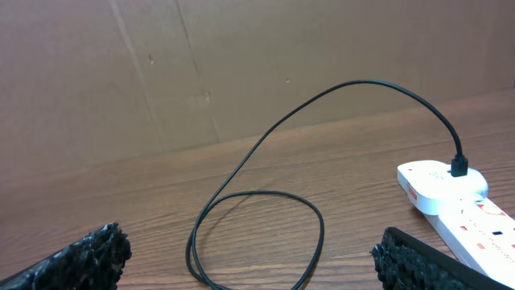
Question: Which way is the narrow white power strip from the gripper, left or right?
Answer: right

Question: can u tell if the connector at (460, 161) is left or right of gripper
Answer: right

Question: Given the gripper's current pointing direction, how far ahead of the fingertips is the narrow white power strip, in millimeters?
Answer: 131mm

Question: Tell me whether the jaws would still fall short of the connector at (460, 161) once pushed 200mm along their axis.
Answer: no

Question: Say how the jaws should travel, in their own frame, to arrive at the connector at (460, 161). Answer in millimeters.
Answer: 211mm to the right, 56mm down, 165mm forward

